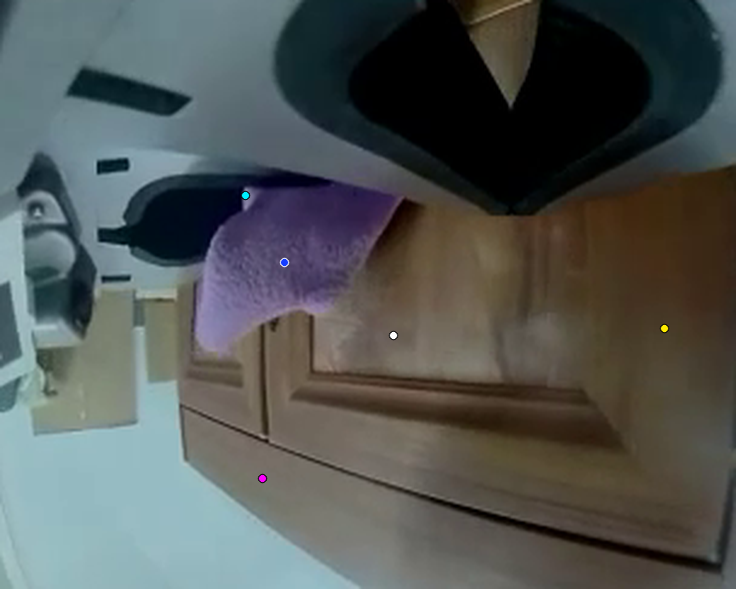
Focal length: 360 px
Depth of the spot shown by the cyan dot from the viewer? approximately 16.9 cm
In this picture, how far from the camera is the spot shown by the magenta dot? approximately 27.6 cm
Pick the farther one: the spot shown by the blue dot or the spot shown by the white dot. the spot shown by the white dot
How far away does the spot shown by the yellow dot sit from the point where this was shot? approximately 8.4 cm
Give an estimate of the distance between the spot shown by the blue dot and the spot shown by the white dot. approximately 6.4 cm
